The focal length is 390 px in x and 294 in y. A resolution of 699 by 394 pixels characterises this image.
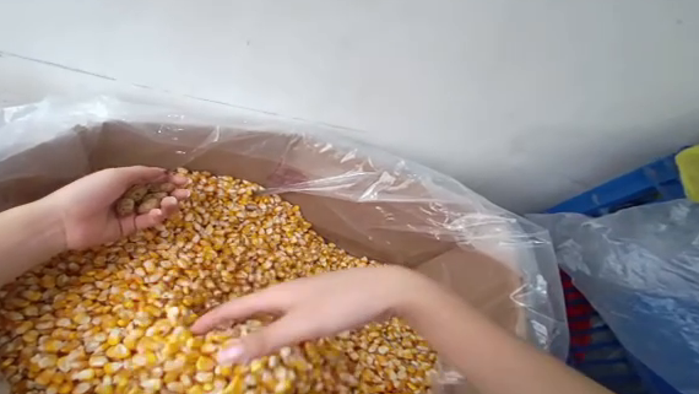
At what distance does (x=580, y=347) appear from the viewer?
481 millimetres

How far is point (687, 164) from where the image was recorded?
0.398m

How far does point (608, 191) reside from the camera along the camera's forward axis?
0.510 meters

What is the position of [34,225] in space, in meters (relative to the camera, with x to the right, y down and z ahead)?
(-0.191, 0.023, 0.200)

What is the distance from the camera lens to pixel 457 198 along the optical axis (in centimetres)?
41.3

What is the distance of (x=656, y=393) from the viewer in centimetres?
41.4

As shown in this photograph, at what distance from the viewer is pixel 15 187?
0.222 meters

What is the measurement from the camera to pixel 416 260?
19.25 inches

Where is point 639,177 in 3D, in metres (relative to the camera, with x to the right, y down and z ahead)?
(0.296, -0.026, 0.486)

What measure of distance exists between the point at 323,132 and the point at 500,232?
0.682 feet

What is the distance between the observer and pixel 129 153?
30.7 cm

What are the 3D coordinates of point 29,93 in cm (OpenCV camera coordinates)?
(-30.2, -13.2, 31.5)

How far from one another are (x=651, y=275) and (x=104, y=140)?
50.2 centimetres

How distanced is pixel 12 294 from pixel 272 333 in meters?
0.202

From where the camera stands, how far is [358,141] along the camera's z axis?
0.411 metres

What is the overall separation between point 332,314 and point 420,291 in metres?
0.051
